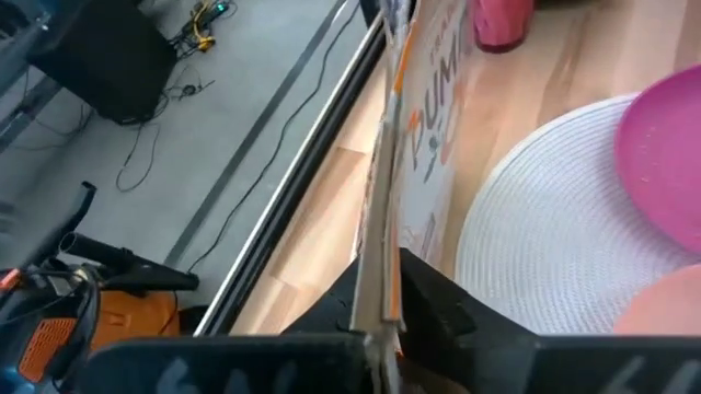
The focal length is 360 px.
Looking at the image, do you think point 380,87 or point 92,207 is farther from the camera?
point 92,207

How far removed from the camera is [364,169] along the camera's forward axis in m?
0.407

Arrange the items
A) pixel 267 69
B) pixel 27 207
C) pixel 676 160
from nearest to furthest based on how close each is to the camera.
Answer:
pixel 676 160 < pixel 267 69 < pixel 27 207

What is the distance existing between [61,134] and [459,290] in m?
3.154

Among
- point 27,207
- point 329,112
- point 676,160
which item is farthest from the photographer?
point 27,207

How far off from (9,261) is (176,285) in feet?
5.095

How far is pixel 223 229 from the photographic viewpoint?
1.570 meters

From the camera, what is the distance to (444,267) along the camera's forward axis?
0.327m

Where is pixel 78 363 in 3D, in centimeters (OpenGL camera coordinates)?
(-76.4, -45.4, -97.4)

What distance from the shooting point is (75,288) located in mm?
1061

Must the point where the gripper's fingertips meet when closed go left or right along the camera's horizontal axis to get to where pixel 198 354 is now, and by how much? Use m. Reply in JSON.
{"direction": "left", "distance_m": 0.026}

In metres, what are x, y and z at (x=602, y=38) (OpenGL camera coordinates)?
(0.268, 0.174, -0.378)

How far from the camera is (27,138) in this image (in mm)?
2542

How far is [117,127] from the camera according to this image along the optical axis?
223.5 cm

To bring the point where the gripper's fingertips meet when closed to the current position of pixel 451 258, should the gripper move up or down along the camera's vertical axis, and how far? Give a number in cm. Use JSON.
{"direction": "down", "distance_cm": 3.5}

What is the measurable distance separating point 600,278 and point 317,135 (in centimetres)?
32.2

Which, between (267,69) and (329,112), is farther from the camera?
(267,69)

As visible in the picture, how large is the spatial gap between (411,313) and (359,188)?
1.059 feet

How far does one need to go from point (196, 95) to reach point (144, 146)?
423 millimetres

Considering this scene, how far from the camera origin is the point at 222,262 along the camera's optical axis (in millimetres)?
1493

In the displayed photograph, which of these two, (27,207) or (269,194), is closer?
(269,194)

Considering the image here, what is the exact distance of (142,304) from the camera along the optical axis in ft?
3.872

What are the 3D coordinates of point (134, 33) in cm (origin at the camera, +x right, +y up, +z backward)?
(-129.1, 98.3, -206.5)

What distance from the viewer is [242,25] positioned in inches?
88.78

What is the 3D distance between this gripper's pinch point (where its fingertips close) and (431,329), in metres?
0.044

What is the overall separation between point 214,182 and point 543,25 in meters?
1.594

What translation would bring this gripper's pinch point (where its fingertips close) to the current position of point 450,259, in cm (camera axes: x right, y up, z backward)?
(8.0, -3.6, -21.9)
